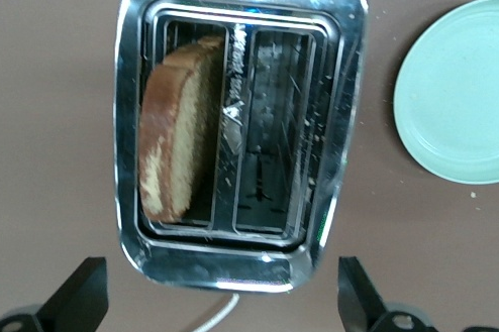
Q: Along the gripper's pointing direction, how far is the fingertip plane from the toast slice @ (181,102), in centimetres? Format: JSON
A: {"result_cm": 5.3}
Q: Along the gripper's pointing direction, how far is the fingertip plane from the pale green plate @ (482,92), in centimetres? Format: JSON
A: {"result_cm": 26.1}
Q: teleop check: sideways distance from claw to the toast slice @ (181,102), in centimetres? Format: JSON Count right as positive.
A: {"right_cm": -2.6}
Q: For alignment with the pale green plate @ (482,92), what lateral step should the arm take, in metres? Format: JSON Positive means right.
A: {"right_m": 0.261}
